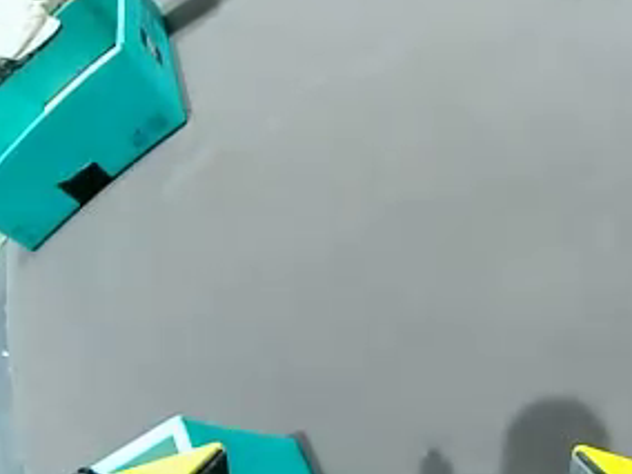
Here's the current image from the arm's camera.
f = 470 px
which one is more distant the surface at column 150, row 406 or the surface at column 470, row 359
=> surface at column 150, row 406
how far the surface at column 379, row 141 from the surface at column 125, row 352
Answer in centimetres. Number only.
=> 32.3
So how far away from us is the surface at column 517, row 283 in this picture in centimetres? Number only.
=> 32.5
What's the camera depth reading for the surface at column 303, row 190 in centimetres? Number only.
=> 44.1
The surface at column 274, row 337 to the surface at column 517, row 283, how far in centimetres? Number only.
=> 19.8
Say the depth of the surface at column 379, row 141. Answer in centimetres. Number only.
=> 43.5
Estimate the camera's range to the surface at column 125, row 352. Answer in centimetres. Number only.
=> 44.2
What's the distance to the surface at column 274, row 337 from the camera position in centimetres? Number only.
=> 38.3
